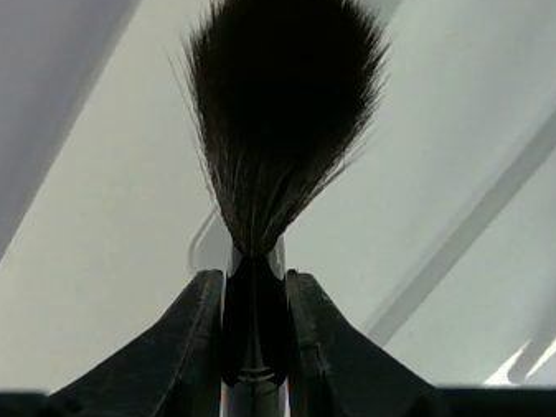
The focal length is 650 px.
Check whether the spot at (5, 248) lies at a greater depth than the spot at (487, 119). (Y/N) Y.
Which is closer to the camera if you compare the spot at (187, 183) and the spot at (502, 65)? The spot at (502, 65).
For the log: distance between the spot at (119, 73) and the spot at (187, 183)? 10.9 centimetres.
Between the spot at (5, 248) and the spot at (487, 119), what's the distance? 44.6 centimetres.
What depth does the camera see the spot at (94, 15) at? 46.8 centimetres.
Estimate the camera's range to the spot at (119, 73). 46.8 centimetres.
i need the depth for the spot at (76, 30) 46.9 centimetres.
